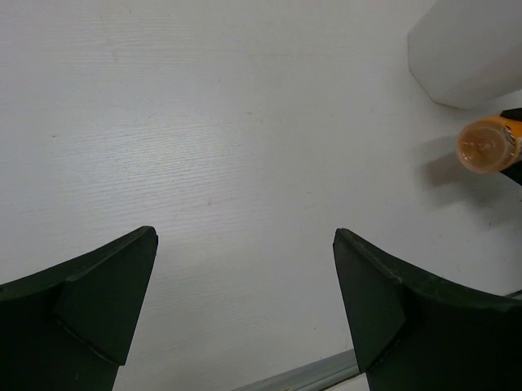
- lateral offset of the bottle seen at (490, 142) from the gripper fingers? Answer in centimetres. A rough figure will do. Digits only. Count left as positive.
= -28
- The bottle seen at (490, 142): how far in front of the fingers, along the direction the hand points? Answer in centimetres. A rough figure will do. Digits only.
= 21
